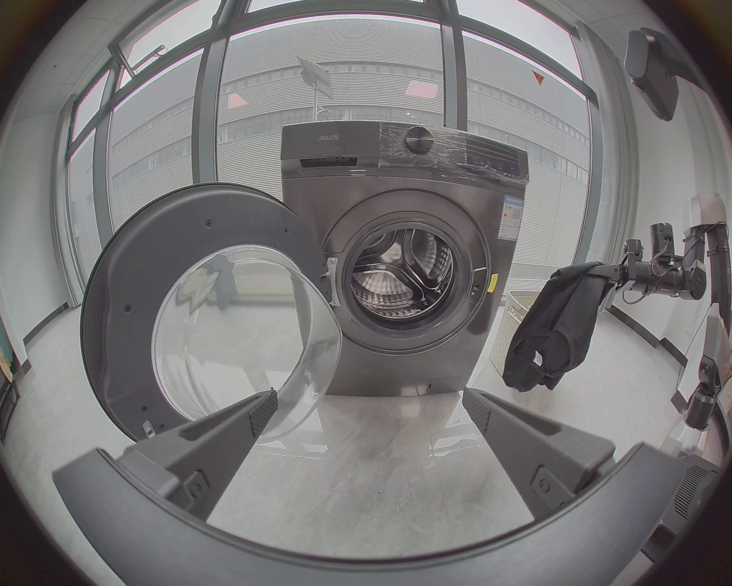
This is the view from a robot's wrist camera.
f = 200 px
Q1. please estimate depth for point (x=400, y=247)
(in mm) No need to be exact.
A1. 730

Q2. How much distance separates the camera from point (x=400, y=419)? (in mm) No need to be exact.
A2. 606

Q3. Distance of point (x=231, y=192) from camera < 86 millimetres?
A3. No.

